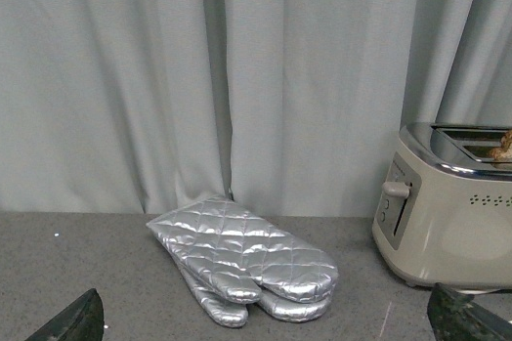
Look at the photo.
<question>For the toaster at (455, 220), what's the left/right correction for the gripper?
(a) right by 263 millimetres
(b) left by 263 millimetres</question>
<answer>a</answer>
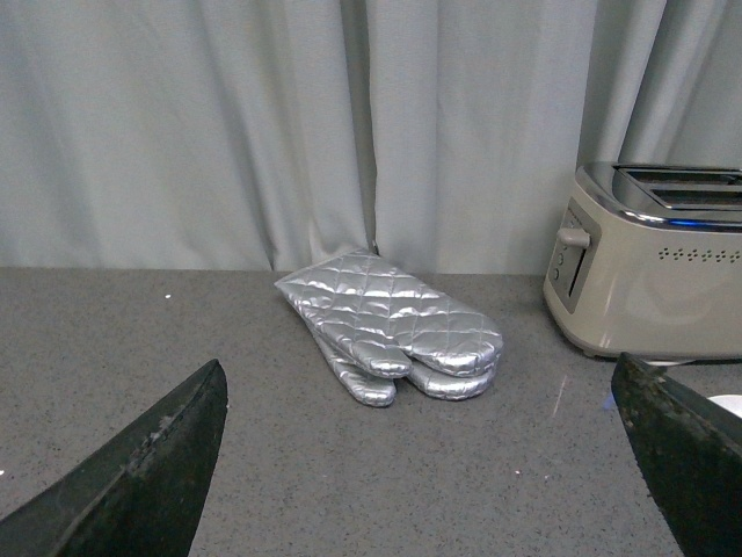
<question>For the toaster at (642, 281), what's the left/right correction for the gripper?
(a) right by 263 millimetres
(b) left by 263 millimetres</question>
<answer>a</answer>
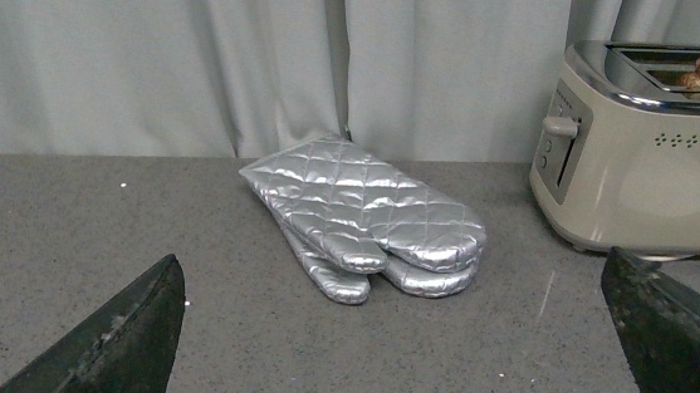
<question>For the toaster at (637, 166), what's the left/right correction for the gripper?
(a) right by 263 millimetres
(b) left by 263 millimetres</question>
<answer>a</answer>
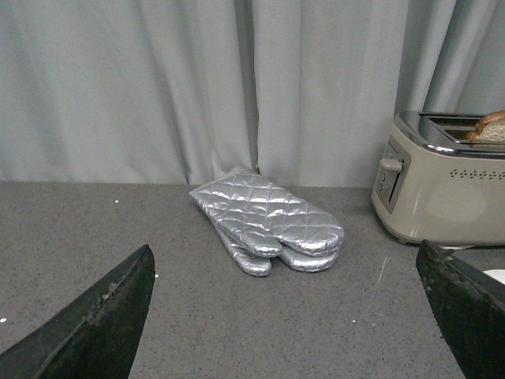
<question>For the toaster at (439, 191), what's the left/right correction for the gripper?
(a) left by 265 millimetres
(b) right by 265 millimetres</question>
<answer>b</answer>
